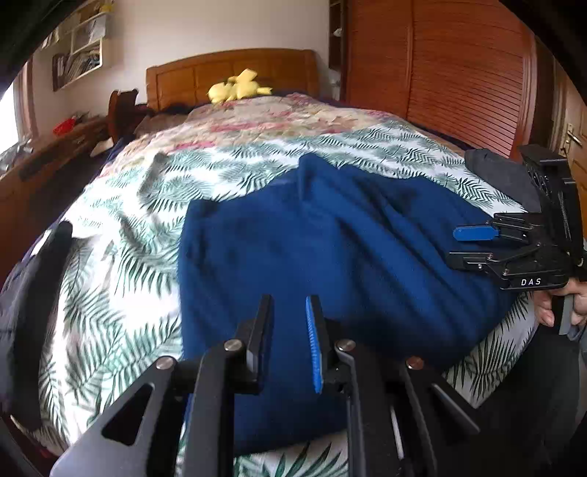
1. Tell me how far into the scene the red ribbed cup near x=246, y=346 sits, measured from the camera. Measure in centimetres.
Not found.
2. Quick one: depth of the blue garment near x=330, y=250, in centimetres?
22 cm.
